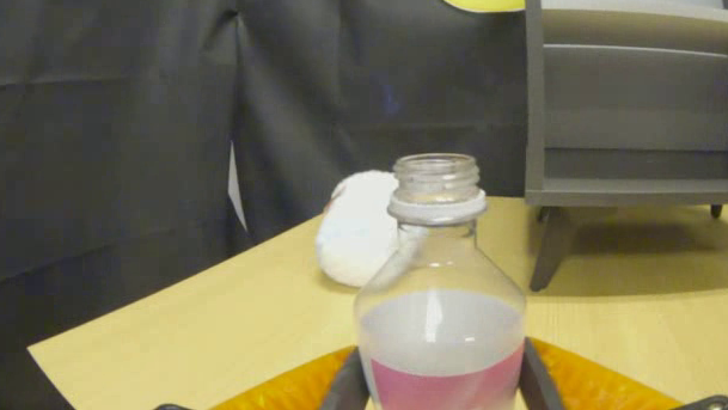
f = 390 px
Give the pixel coordinates of a bottle. Write "n/a" for anything that's not in the picture.
(440,331)

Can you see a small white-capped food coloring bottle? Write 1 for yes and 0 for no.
0

